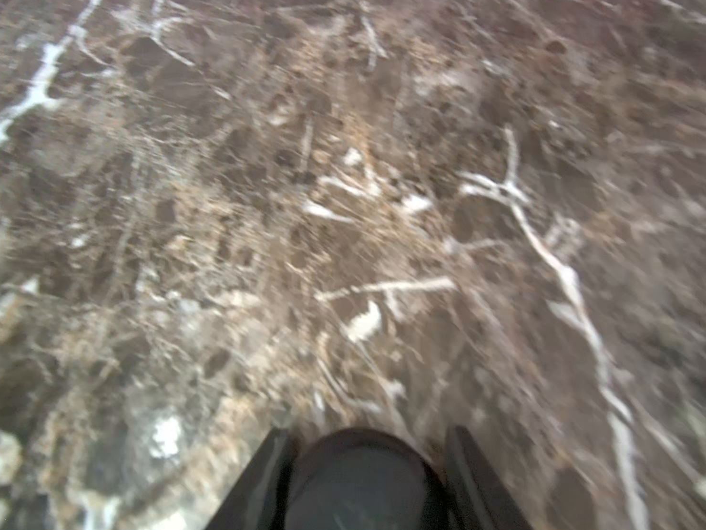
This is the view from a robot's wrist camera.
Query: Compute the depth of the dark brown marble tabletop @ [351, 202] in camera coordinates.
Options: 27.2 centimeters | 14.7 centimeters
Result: 14.7 centimeters
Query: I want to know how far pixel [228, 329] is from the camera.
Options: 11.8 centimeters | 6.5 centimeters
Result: 11.8 centimeters
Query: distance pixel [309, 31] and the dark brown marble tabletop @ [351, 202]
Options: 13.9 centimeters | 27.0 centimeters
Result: 13.9 centimeters
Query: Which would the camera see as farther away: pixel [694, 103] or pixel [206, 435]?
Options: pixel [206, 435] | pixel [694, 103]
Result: pixel [694, 103]
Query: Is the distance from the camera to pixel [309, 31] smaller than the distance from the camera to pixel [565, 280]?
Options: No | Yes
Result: No
